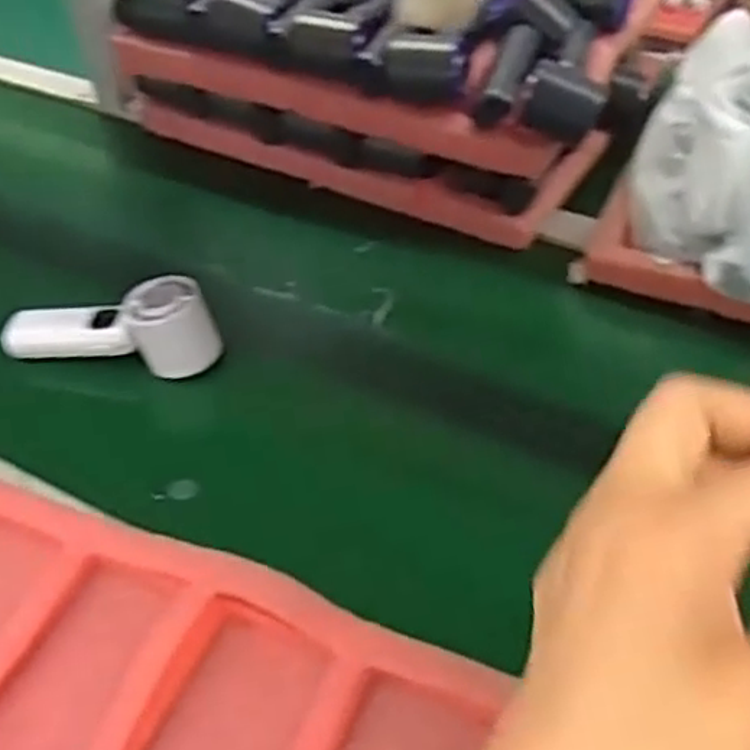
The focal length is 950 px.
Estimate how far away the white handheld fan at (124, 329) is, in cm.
69.8
